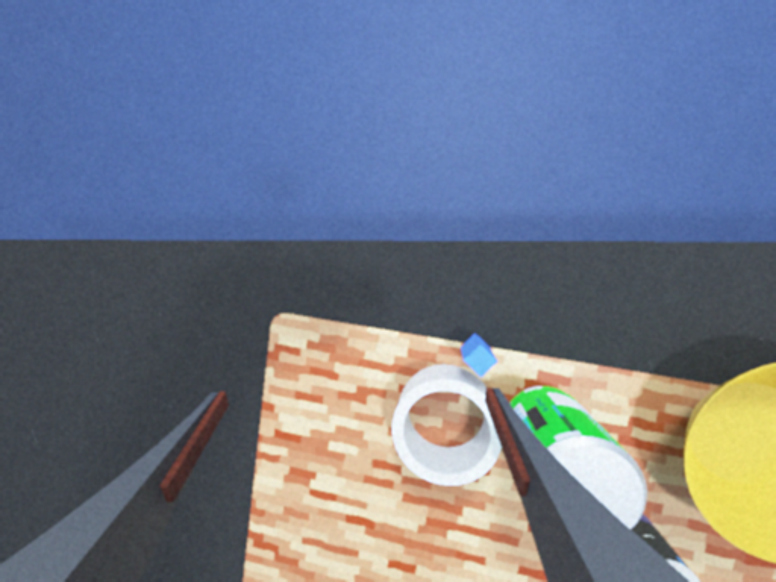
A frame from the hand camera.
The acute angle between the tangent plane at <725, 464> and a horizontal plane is 0°.
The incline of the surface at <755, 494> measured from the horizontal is 55°.
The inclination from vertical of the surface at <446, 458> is 0°.
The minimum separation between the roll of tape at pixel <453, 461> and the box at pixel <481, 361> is 1.2 centimetres.
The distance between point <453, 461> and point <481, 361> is 10.8 centimetres.
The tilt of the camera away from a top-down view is 10°.
